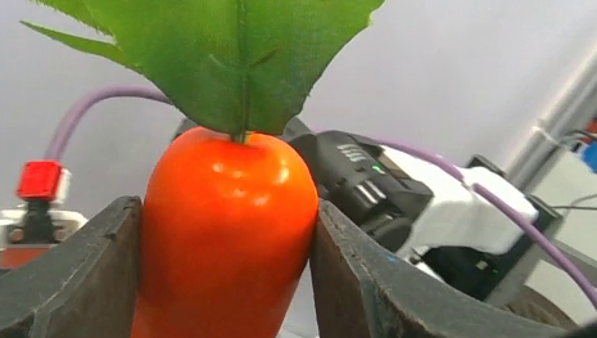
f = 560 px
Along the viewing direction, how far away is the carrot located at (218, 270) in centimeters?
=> I'd estimate 12.5 centimeters.
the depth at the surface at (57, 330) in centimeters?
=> About 7.3 centimeters from the camera.
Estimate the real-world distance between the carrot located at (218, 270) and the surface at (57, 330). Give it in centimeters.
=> Around 5.5 centimeters.
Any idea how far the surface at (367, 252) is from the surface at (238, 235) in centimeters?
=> About 3.0 centimeters, straight-line.
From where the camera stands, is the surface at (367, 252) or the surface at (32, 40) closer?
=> Should be the surface at (367, 252).
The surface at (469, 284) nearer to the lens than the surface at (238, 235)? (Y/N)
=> N.
